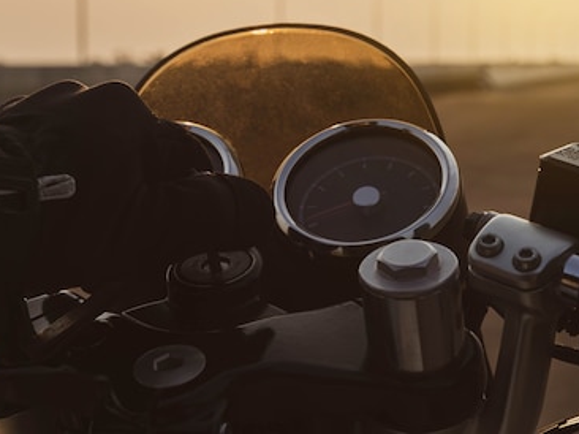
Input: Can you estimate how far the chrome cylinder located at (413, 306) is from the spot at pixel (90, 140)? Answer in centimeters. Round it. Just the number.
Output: 18
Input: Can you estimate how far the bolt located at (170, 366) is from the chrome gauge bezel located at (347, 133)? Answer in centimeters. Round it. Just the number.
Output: 28
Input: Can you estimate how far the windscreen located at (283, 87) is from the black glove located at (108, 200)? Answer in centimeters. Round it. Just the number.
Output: 36
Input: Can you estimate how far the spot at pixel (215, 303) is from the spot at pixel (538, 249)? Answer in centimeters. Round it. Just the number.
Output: 17
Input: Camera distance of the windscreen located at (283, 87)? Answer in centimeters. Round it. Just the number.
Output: 105
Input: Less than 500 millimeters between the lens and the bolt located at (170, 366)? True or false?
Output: false
